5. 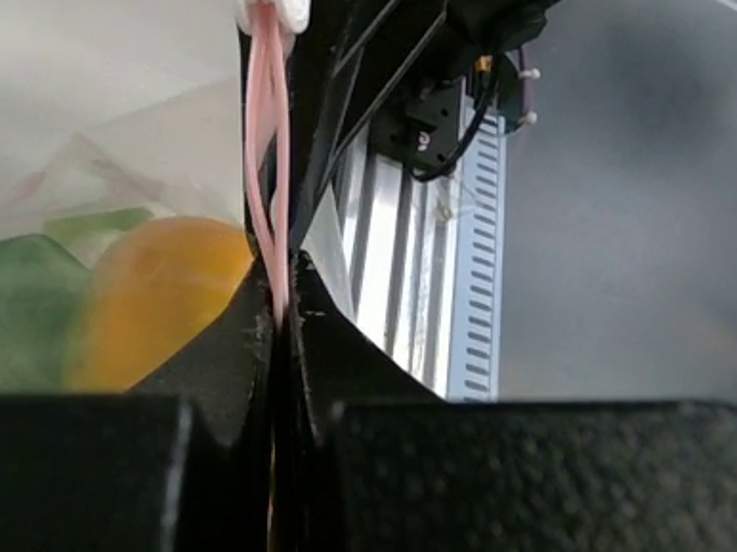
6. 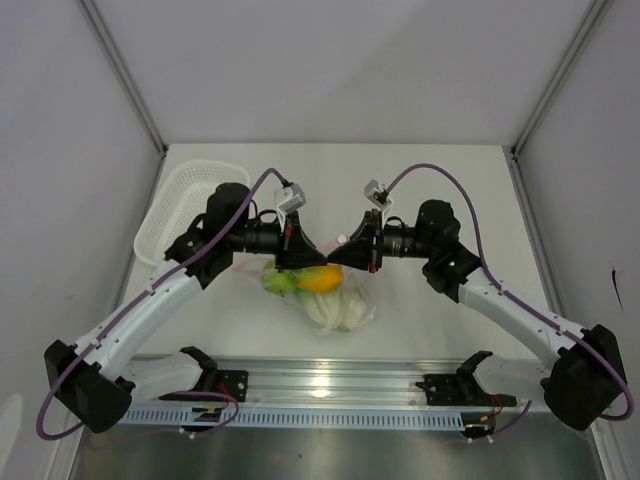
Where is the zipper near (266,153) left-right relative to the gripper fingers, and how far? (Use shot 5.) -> Left 0.2 cm.
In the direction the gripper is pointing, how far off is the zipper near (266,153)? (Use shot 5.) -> 0.9 cm.
